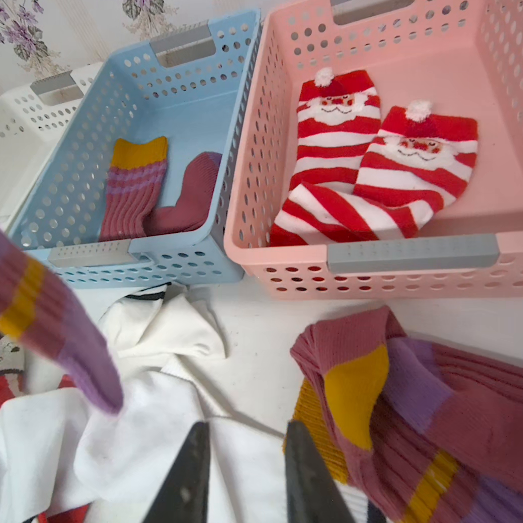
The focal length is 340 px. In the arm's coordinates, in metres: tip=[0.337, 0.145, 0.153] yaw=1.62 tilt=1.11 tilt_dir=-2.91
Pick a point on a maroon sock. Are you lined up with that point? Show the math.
Maroon sock: pixel (489, 434)
Spot straight below the gripper: (325, 476)
Offset right in the image ≈ 0.086 m
Offset up in the image ≈ 0.013 m
Image right, in the arm's axes = (cos(yaw), sin(yaw)) = (cos(1.62), sin(1.62)) = (-0.049, 0.999)
Image up, in the arm's axes = (-sin(yaw), cos(yaw)) = (-0.999, -0.049)
Move = offset right × image right + offset up × image up = 0.086 × (-0.049, 0.999) + 0.013 × (-0.999, -0.049) = (-0.017, 0.085) m
Goal = tip + move = (0.337, 0.145) + (-0.017, 0.085) = (0.320, 0.230) m
Distance to move = √((-0.017)² + 0.085²) = 0.087 m
Lined up (within 0.02 m)? 0.087 ≥ 0.02, so no
